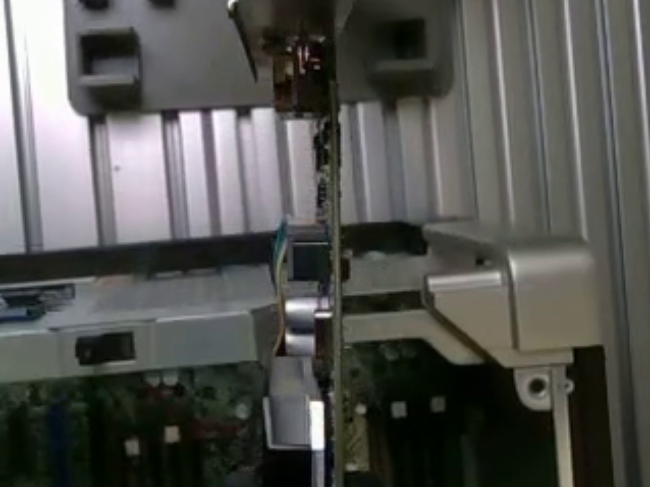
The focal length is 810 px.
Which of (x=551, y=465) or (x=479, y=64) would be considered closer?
(x=551, y=465)

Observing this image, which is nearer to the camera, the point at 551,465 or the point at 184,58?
the point at 551,465

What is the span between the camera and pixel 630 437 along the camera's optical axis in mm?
477

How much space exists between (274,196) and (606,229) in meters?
0.19

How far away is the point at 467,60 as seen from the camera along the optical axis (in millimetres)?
448

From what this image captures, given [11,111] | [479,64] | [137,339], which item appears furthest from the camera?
[479,64]

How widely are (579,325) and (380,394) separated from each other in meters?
0.17

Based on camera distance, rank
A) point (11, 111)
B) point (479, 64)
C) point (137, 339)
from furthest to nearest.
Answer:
point (479, 64)
point (11, 111)
point (137, 339)

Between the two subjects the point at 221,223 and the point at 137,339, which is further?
the point at 221,223

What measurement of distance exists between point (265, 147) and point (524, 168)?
14.4 cm

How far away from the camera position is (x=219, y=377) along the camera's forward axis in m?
0.42

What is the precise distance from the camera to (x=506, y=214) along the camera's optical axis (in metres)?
0.46

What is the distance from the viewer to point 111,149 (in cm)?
42.4

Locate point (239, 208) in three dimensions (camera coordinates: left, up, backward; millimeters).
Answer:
(47, 19, -436)

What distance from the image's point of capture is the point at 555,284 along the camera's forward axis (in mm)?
282

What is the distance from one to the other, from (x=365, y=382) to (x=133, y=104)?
0.19m

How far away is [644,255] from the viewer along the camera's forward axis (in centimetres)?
47.0

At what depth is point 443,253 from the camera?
35.6cm

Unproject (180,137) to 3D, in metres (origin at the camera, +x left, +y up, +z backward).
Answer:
(0.079, 0.058, -0.430)

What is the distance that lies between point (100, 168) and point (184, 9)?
97 mm

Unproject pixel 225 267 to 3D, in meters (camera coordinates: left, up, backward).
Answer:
(0.052, -0.012, -0.411)

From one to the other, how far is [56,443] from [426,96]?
10.67 inches

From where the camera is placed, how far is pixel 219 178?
43.4cm
